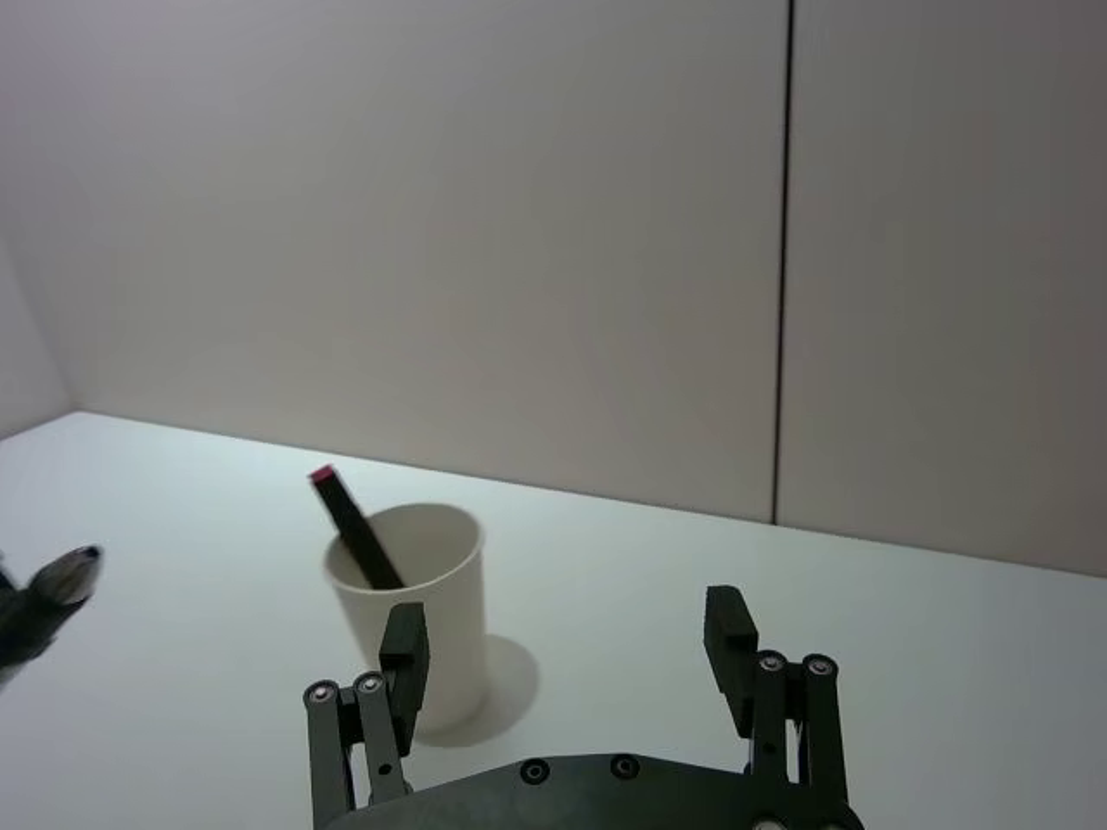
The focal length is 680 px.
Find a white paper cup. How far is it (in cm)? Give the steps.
Location: (433, 543)
Edge pixels: (385, 511), (475, 709)
Apparent size = sqrt((475 - 385)**2 + (709 - 511)**2) = 217 px
Physical size ~ 12.7 cm
Distance from the camera = focal length * physical size / apparent size = 680 * 12.7 / 217 = 39.8 cm
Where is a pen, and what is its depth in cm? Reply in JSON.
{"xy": [355, 531], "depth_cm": 37.0}
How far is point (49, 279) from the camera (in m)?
0.839
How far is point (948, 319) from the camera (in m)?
0.423
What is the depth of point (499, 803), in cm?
9.8
